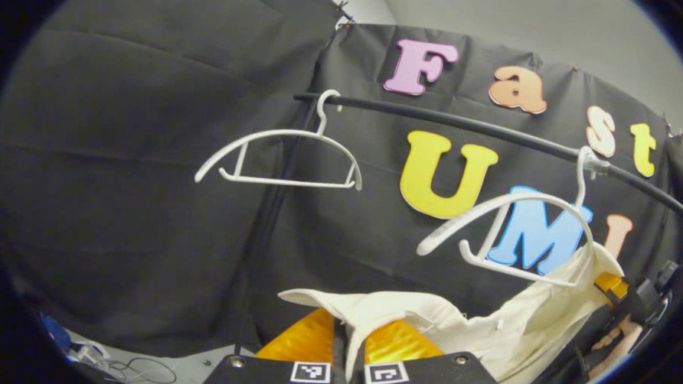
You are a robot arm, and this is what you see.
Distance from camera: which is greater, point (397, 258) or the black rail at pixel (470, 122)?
point (397, 258)
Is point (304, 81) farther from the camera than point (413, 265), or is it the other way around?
point (304, 81)
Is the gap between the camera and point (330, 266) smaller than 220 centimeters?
yes
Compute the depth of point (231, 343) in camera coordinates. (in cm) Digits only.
107
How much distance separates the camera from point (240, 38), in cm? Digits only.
72
